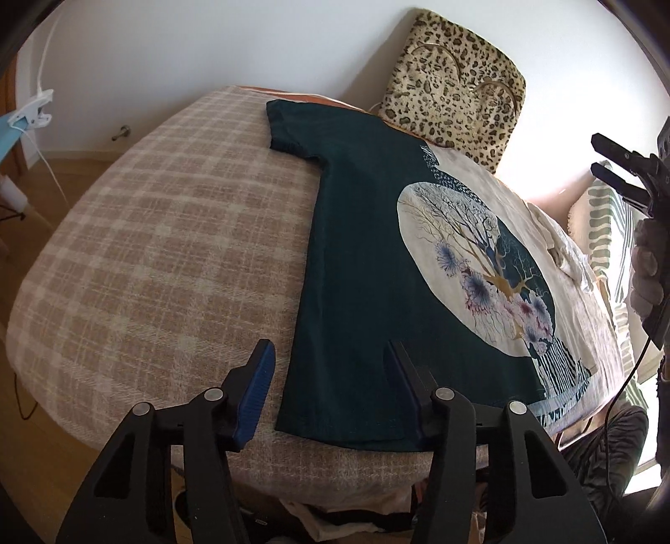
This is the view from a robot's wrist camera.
Operator: Distance from camera to the checked bed cover seen at (167, 234): does it exceed 7 cm? Yes or no?
Robot: Yes
Operator: Find the T-shirt. Give the pixel, then the depth in cm.
Robot: (368, 268), 19.8 cm
Operator: From the camera, how far is the point at (328, 61)? Answer in cm. Reply in plain English.
Robot: Along the camera's viewing axis, the point at (328, 61) is 48.3 cm out.
